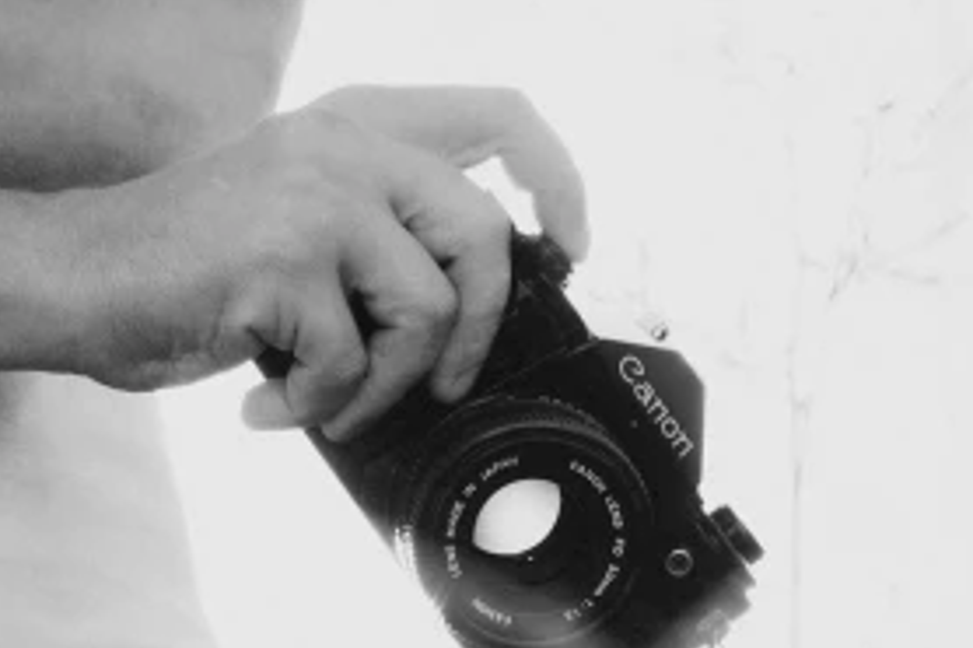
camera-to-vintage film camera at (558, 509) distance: 40 inches
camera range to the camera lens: 40 inches
